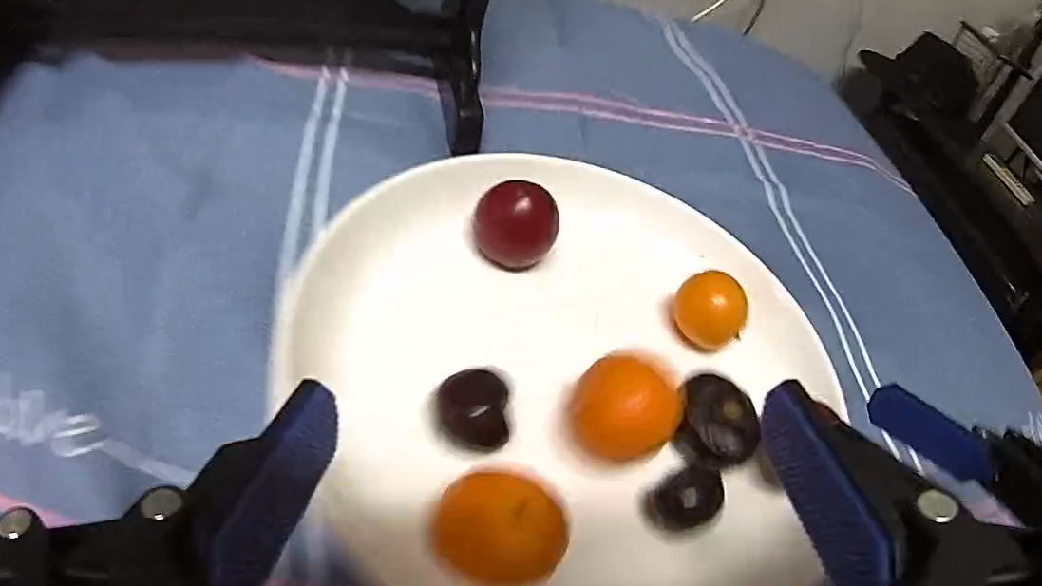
Query: Can I get the width of the red plum @ (515, 224)?
Result: Edge to edge, the red plum @ (515, 224) spans 4.1 centimetres.
Query: Which one is less deep in the scene, the black stand @ (247, 22) or the white plate @ (376, 305)?
Result: Of the black stand @ (247, 22) and the white plate @ (376, 305), the lower depth value goes to the white plate.
Query: How broad is the blurred orange @ (624, 405)?
Result: Measured across, the blurred orange @ (624, 405) comes to 4.6 centimetres.
Query: Determine whether the small orange fruit @ (708, 308) is wider than 2 centimetres.
Result: yes
